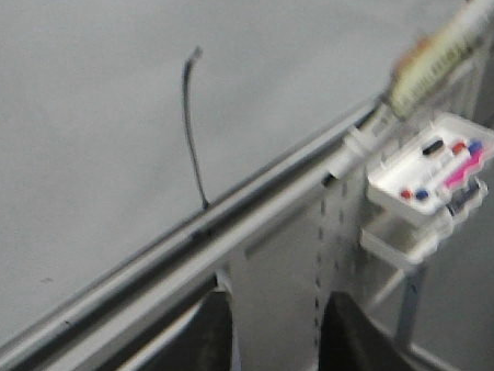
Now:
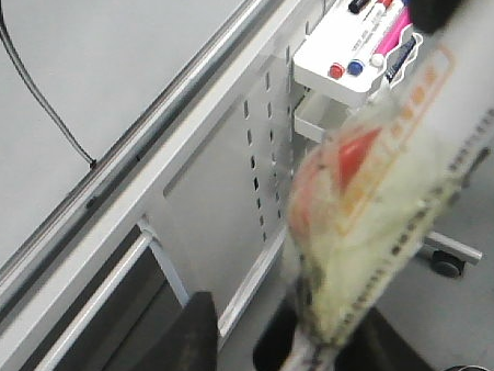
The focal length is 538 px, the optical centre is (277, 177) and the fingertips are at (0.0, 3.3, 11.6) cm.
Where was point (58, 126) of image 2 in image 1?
[193, 166]
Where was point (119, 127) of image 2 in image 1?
[230, 182]
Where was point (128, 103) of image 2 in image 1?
[241, 166]
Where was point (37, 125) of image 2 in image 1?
[182, 160]
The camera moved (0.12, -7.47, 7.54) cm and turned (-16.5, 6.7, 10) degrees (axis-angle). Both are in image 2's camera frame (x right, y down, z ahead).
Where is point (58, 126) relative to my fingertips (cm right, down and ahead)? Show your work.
Match in image 1: (193, 166)
Lens distortion: small
Without the rotation = (193, 166) rotated by (16.5, -6.7, -10) degrees = (107, 26)
Parallax in y = 26 - 126 = -100 px
Pixels from centre = 26 - 177 = -151 px
Depth = (focal length * move down - pixels from centre * move ahead) / parallax = (538 * (-7.47) - (-151) * 7.54) / (-100) = (-4018.86 - (-1138.54)) / (-100) = -2880.32 / (-100) = 28.8 cm
Right of the camera = (x - centre x) * depth / focal length = (58 - 277) * 28.8 / 538 = -11.7 cm
Down from the camera = (y - centre y) * depth / focal length = (126 - 177) * 28.8 / 538 = -2.7 cm
From the fingertips = (right, down, depth) - fingertips = (-11.7, -2.7, 28.8) - (0.0, 3.3, 11.6) = (-11.7, -6.0, 17.2) cm
Between the fingers? no
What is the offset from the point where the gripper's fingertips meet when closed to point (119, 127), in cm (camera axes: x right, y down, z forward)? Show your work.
Match in image 1: (230, 182)
Lens distortion: small
Without the rotation = (230, 182) rotated by (16.5, -6.7, -10) degrees = (150, 37)
Parallax in y = 37 - 127 = -90 px
Pixels from centre = 37 - 177 = -140 px
Depth = (focal length * move down - pixels from centre * move ahead) / parallax = (538 * (-7.47) - (-140) * 7.54) / (-90) = (-4018.86 - (-1055.6)) / (-90) = -2963.26 / (-90) = 32.9 cm
Right of the camera = (x - centre x) * depth / focal length = (119 - 277) * 32.9 / 538 = -9.7 cm
Down from the camera = (y - centre y) * depth / focal length = (127 - 177) * 32.9 / 538 = -3.1 cm
From the fingertips = (right, down, depth) - fingertips = (-9.7, -3.1, 32.9) - (0.0, 3.3, 11.6) = (-9.7, -6.4, 21.3) cm
Between the fingers? no
